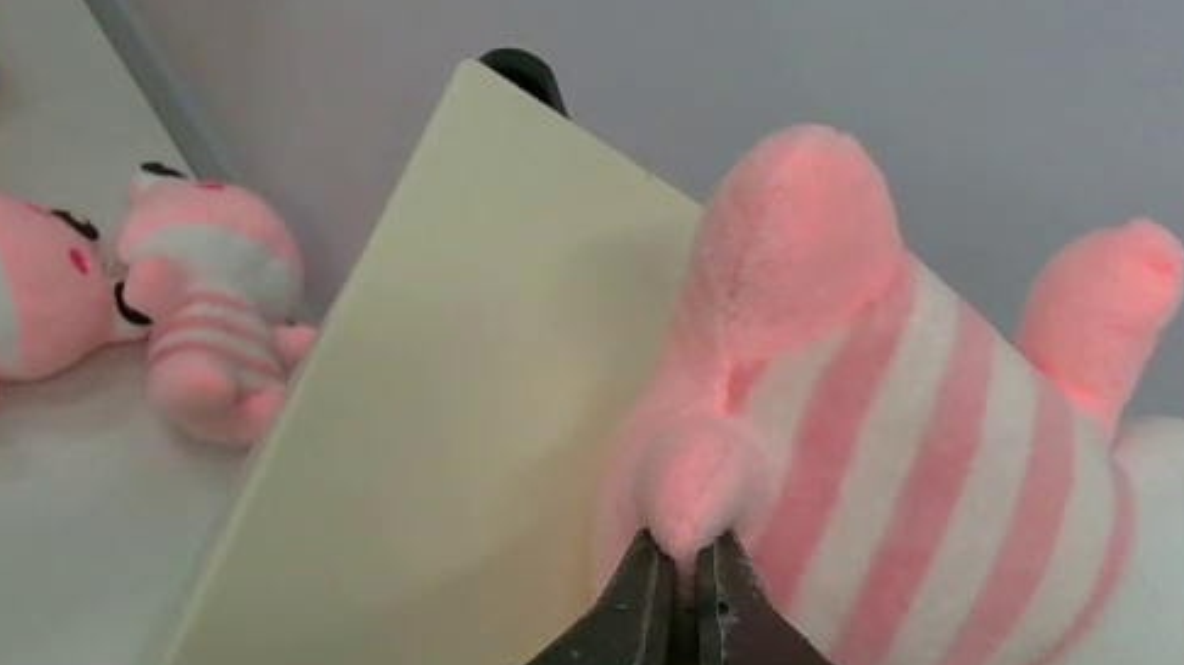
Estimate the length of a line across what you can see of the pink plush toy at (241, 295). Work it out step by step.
Physical span: about 9.6 cm
Endpoints: (148, 314), (301, 283)
Span in the image = sqrt((301 - 148)^2 + (314 - 283)^2) = 156 px
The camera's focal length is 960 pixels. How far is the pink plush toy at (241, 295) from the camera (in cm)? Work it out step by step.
Depth = focal length * physical span / span in the image = 960 * 9.6 / 156 = 59.1 cm
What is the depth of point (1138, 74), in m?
0.331
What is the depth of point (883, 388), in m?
0.163
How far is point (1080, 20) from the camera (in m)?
0.338
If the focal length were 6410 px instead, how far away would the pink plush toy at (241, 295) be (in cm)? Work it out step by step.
Depth = focal length * physical span / span in the image = 6410 * 9.6 / 156 = 394.5 cm
